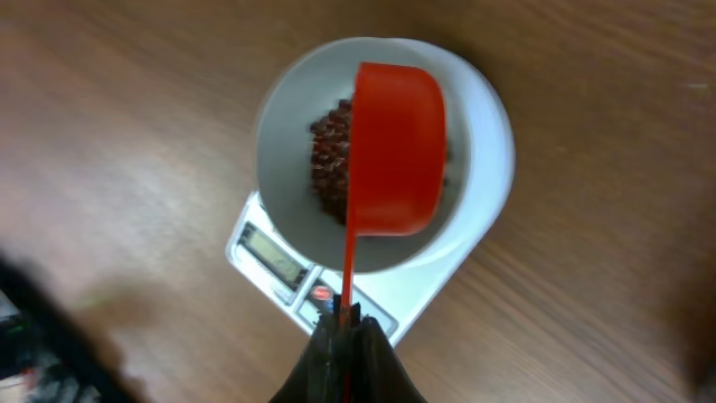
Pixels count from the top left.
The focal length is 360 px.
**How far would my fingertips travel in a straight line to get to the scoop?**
approximately 5.7 cm

